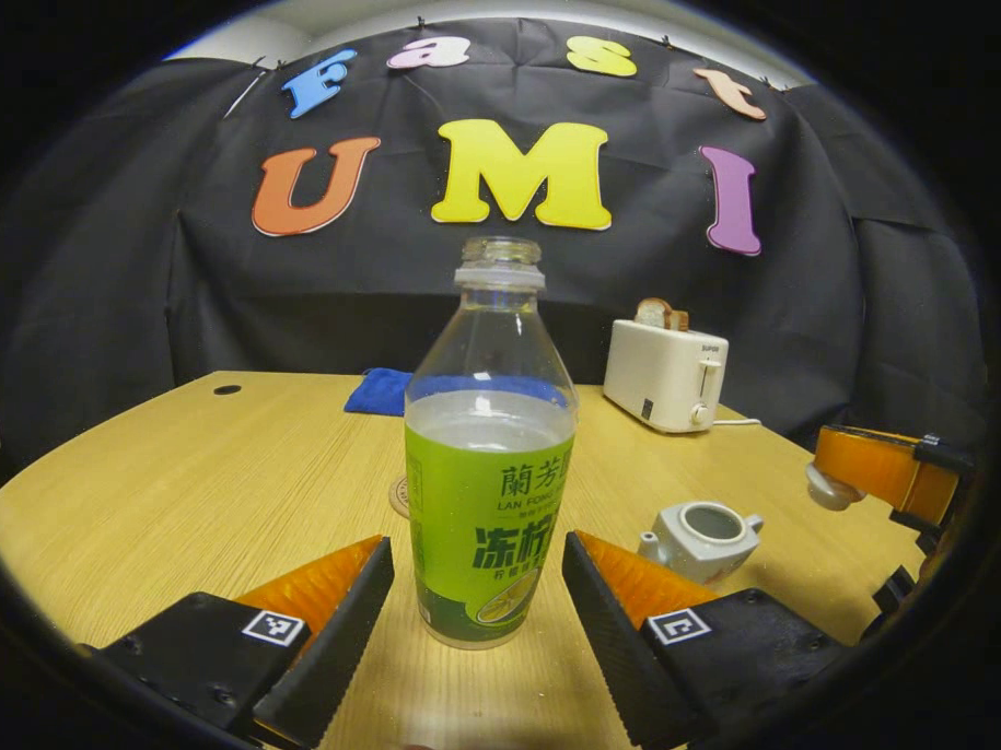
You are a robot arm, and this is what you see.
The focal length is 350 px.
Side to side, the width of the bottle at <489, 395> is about 5cm.
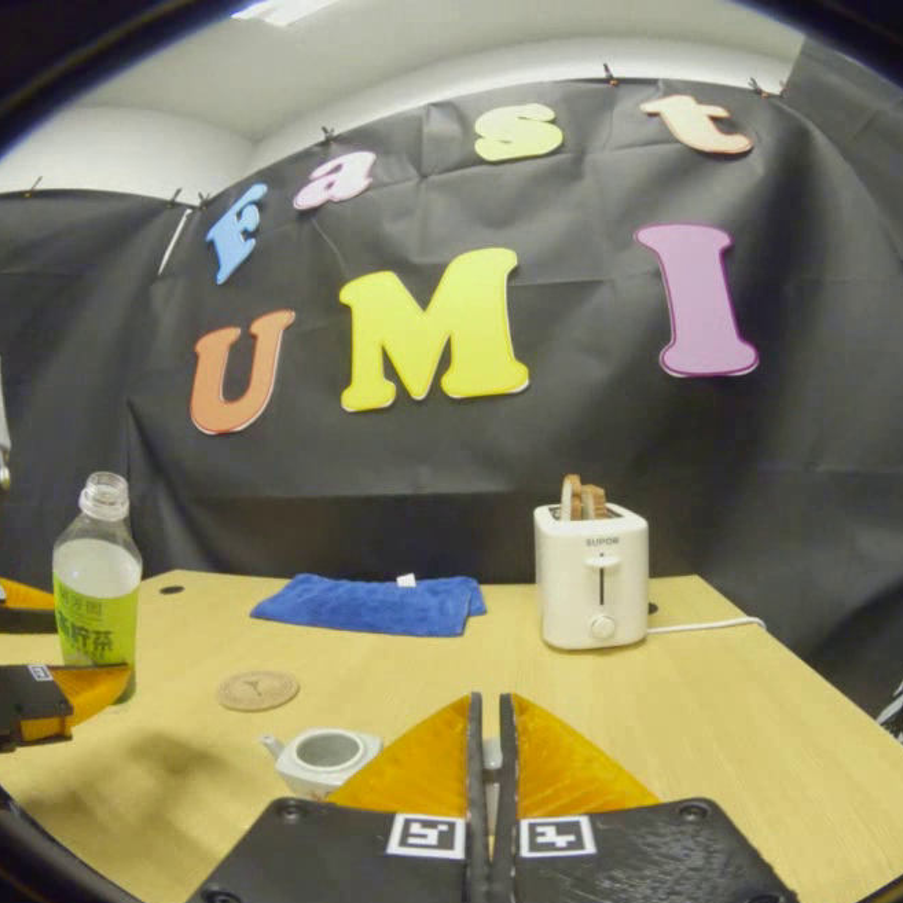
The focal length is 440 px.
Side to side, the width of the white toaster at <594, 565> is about 12cm.
